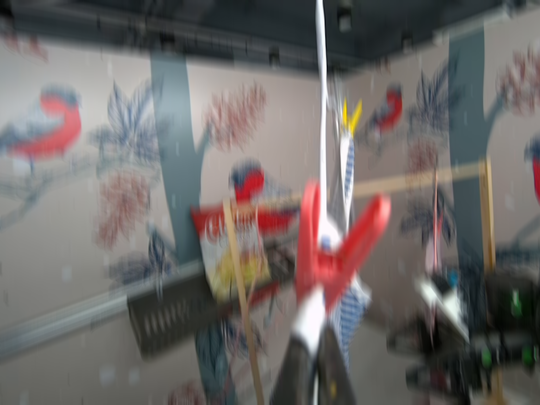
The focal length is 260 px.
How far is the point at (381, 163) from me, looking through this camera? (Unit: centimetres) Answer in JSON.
{"result_cm": 93.1}

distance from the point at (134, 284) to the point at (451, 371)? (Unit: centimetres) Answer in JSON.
{"result_cm": 64.9}

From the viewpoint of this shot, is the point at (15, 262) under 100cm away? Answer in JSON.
{"result": true}

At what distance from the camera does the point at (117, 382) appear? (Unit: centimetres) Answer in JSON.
{"result_cm": 71.5}

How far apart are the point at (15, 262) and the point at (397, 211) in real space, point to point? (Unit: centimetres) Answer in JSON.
{"result_cm": 100.7}

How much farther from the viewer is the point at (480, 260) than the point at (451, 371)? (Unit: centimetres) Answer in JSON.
{"result_cm": 38.3}

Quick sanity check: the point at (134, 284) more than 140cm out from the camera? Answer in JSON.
{"result": false}

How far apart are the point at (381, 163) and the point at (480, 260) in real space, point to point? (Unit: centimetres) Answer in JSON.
{"result_cm": 42.3}

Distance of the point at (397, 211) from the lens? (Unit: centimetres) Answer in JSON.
{"result_cm": 91.2}

